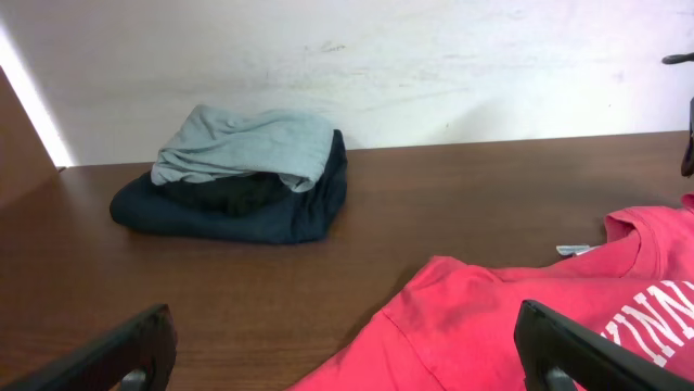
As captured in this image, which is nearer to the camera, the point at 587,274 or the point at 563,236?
the point at 587,274

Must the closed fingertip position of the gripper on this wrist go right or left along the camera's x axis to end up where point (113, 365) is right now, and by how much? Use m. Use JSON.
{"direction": "left", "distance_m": 0.047}

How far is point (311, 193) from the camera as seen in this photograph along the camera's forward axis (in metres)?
0.420

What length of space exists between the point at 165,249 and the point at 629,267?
1.570 feet

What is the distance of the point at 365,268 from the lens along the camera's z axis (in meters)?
0.358

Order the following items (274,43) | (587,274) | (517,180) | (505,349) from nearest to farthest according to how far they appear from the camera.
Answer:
(505,349) → (587,274) → (517,180) → (274,43)

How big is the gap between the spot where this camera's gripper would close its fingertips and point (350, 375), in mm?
184

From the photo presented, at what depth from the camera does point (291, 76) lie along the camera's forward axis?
1.858 feet

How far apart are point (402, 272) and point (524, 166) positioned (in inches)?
11.63

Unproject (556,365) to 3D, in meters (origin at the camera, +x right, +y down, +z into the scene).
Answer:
(0.047, 0.038, 0.078)

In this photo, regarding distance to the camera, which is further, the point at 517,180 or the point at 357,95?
the point at 357,95

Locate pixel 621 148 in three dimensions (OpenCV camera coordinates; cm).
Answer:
(43.5, -7.6, 55.1)

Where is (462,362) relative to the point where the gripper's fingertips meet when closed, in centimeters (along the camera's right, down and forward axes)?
(8.4, 8.6, 15.7)

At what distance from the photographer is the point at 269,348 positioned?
28.5 cm

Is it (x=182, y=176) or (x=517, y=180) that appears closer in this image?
(x=182, y=176)

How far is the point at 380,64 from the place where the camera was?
0.554m

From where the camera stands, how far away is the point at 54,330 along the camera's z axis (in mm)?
317

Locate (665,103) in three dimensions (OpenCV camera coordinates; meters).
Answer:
(0.522, -0.151, 0.572)

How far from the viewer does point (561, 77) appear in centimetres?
55.5

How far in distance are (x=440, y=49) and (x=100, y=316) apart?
1.800ft

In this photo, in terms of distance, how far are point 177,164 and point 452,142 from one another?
0.438m

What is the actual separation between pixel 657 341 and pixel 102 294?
480 millimetres

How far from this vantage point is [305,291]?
338 mm

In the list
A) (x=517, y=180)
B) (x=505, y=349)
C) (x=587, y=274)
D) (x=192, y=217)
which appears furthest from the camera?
(x=517, y=180)

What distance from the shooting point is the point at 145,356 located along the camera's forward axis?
0.082m

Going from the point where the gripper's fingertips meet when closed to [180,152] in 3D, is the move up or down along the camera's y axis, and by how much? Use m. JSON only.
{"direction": "up", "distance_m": 0.086}

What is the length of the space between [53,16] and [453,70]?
621 millimetres
